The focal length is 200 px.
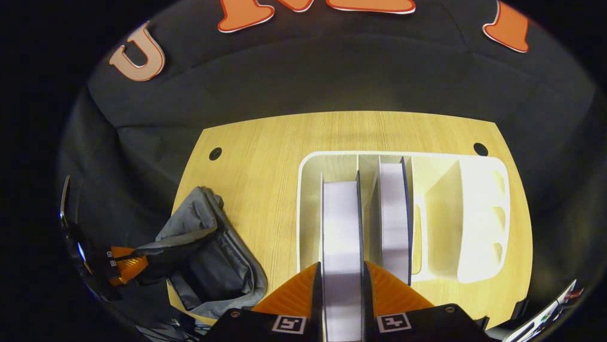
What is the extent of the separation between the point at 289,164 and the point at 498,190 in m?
0.498

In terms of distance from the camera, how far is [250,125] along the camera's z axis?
0.675 m

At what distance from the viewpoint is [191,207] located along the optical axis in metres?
0.492

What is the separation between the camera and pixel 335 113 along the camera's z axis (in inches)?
23.32

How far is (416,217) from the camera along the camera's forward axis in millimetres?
364

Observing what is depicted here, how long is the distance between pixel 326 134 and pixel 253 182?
26.1 centimetres

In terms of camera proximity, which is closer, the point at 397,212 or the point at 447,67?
the point at 397,212

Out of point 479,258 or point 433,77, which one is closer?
point 479,258

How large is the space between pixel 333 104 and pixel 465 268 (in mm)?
571

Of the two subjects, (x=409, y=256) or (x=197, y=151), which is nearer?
(x=409, y=256)

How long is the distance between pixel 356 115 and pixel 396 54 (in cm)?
27.1

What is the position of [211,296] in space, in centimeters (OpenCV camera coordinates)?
(-28.4, 38.0, 38.6)

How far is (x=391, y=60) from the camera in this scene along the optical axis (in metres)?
0.333

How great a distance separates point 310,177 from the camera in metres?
0.316

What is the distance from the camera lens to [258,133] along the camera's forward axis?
2.101 ft

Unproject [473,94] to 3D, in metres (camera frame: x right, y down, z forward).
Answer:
(0.452, -0.268, 0.338)

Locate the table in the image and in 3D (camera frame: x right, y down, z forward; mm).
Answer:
[250, 165], at (-162, -22, 577)

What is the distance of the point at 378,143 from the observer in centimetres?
49.3
